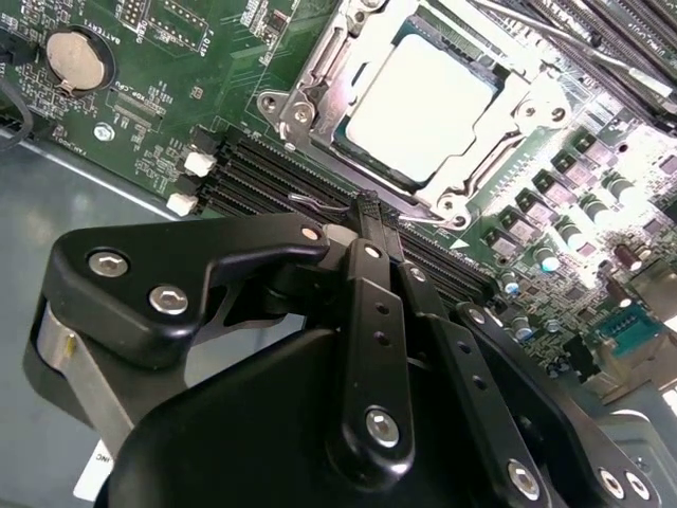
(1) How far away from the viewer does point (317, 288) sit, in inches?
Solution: 4.4 in
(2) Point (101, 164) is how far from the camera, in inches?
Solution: 7.0 in
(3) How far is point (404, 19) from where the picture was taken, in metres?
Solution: 0.135 m
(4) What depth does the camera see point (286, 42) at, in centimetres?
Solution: 14.8 cm
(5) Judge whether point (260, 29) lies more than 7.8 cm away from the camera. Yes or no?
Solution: Yes
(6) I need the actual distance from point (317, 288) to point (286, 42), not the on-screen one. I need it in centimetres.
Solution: 9.2 cm
